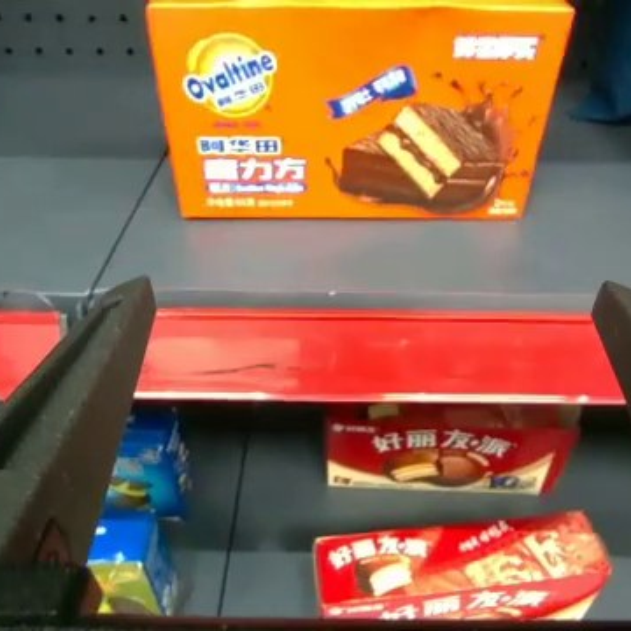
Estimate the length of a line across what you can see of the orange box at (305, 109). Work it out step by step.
Actual size ≈ 18.1 cm
Opposite edges: (163, 109), (549, 109)
Size in the image = 549 - 163 = 386 px
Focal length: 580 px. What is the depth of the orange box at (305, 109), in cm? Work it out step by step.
Depth = focal length * actual size / size in the image = 580 * 18.1 / 386 = 27.2 cm
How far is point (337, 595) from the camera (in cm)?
45.4
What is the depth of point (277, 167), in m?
0.283
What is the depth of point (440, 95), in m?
0.268
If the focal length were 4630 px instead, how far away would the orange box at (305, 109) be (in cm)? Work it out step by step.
Depth = focal length * actual size / size in the image = 4630 * 18.1 / 386 = 217.1 cm
